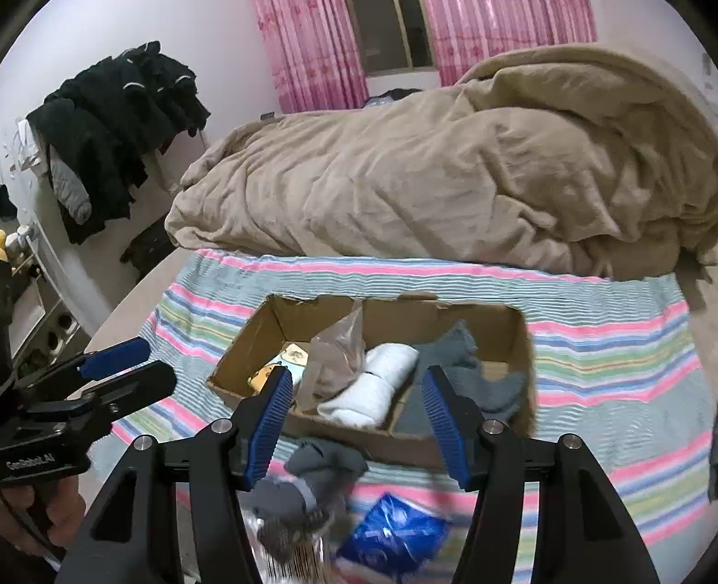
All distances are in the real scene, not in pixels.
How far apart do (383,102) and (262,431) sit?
95.3cm

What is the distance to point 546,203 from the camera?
290 mm

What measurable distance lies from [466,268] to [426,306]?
122 mm

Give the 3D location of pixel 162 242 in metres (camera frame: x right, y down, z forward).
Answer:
(-1.027, -0.265, 1.217)

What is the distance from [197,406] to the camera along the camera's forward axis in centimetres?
25.5

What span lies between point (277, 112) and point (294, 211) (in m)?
2.698

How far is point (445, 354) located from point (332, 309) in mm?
121

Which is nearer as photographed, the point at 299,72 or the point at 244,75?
the point at 244,75

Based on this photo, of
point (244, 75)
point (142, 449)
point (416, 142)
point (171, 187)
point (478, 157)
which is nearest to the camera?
point (142, 449)

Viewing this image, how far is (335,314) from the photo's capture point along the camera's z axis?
281mm

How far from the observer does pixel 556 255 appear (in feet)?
1.010

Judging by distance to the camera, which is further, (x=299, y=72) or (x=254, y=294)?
(x=299, y=72)

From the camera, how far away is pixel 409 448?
0.158 meters

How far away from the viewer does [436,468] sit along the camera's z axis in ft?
0.590

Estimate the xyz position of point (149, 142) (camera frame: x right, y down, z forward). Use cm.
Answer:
(-109.6, -79.1, 104.2)

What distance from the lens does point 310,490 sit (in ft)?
0.492

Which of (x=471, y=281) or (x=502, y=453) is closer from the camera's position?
(x=502, y=453)

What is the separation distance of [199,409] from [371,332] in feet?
0.670

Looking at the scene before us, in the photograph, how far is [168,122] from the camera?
43.24 inches

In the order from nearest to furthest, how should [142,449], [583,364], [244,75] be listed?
[142,449], [583,364], [244,75]

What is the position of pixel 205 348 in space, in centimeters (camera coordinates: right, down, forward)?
(-21.8, 7.9, 35.8)

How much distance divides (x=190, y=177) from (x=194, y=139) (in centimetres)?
128.9

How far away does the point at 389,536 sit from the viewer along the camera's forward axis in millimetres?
136
